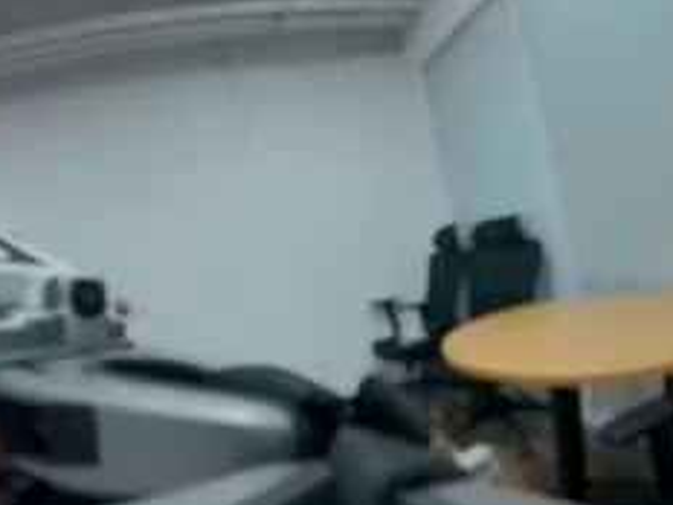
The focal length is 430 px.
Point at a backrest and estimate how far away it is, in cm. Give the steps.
Position in the image: (506, 265)
Edge pixels: (468, 268), (541, 268)
Size in pixels = 541 - 468 = 73 px
Real size ~ 39.1 cm
Distance = focal length * real size / size in pixels = 430 * 39.1 / 73 = 230.3 cm
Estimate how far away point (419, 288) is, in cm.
305.3
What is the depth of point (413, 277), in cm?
304.4
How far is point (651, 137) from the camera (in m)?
1.401
